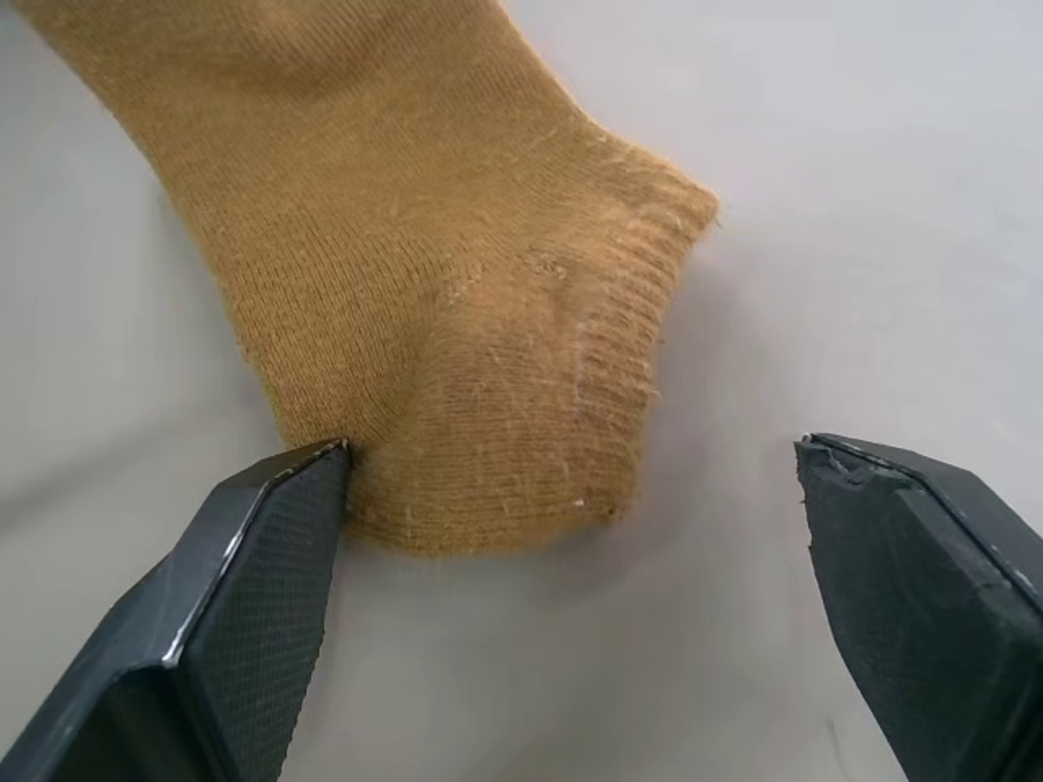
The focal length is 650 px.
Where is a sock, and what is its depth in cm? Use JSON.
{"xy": [444, 259], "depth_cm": 10.3}
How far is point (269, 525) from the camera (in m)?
0.070
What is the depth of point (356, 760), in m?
0.087
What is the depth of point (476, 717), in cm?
9.0
